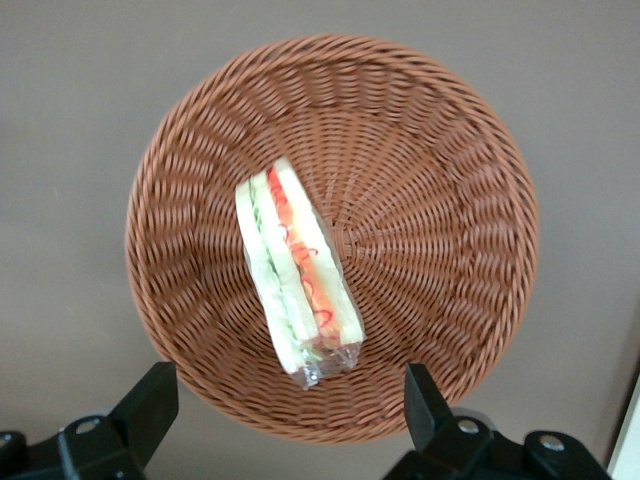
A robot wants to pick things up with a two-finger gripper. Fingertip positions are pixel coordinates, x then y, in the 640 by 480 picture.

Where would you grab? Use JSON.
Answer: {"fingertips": [[241, 291], [343, 232]]}

